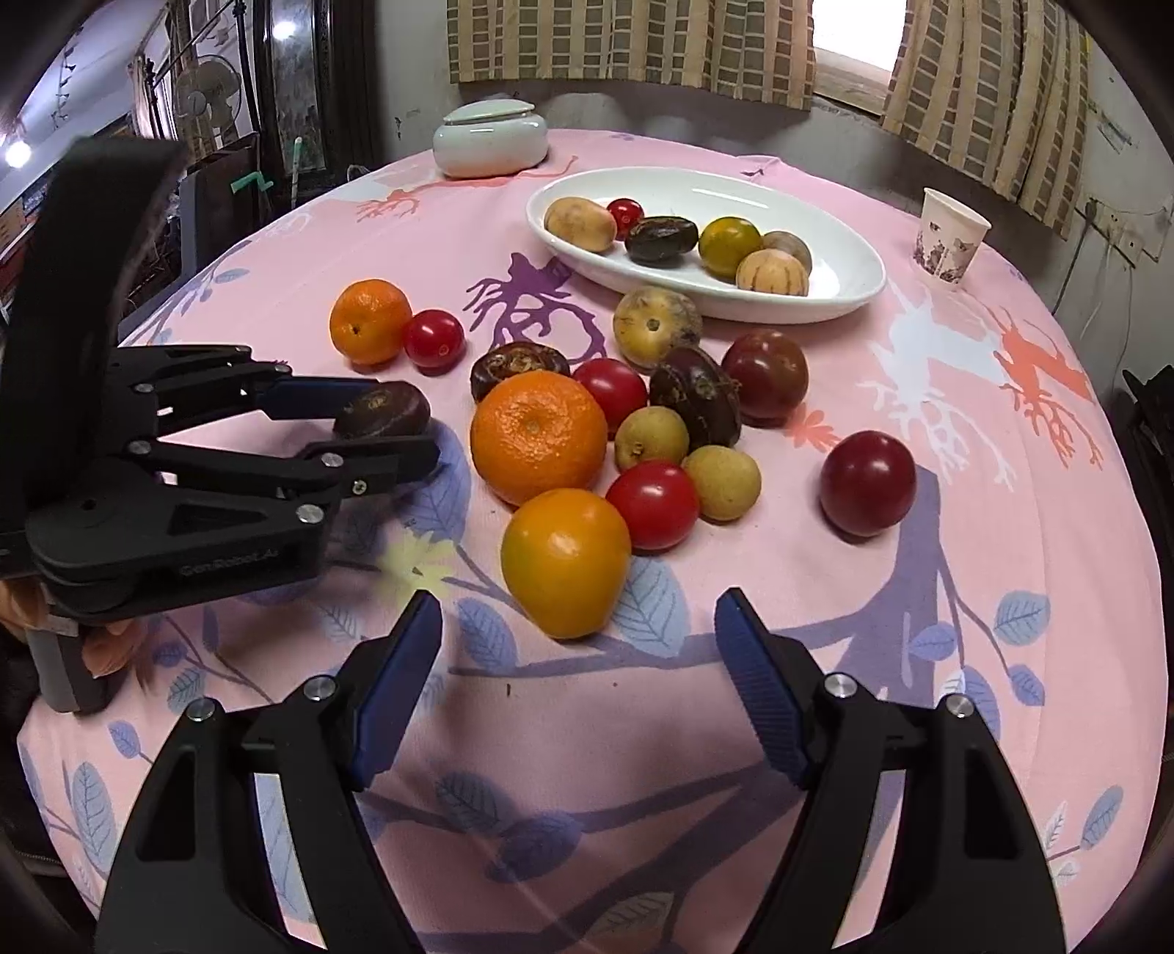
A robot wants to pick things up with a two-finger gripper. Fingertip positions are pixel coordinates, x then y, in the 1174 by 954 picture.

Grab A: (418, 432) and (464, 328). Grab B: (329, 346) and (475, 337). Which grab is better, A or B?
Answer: B

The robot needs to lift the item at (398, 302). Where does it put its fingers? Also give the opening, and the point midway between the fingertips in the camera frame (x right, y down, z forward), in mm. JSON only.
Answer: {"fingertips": [[378, 372], [418, 307]], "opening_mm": 56, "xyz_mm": [-94, -74, 212]}

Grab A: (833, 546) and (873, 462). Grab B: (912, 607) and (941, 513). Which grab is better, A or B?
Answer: A

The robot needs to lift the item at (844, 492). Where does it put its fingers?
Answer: [[806, 457], [909, 527]]

